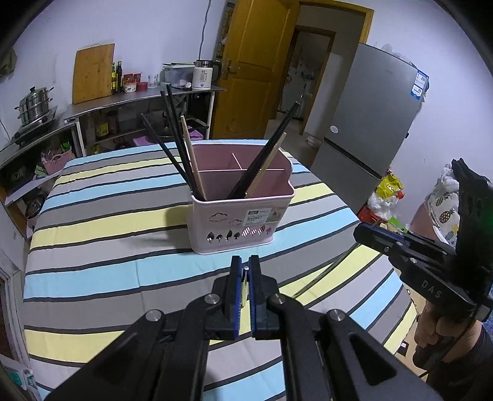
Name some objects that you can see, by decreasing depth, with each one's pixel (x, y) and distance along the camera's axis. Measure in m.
1. clear plastic container: [177, 75]; 1.134 m
2. white electric kettle: [202, 79]; 1.088 m
3. yellow plastic bag: [390, 185]; 1.073 m
4. red cup: [141, 86]; 1.044 m
5. gray refrigerator: [380, 98]; 0.735 m
6. wooden chopstick: [250, 191]; 0.267 m
7. pink plastic basket: [215, 225]; 0.257 m
8. wooden chopstick: [195, 171]; 0.231 m

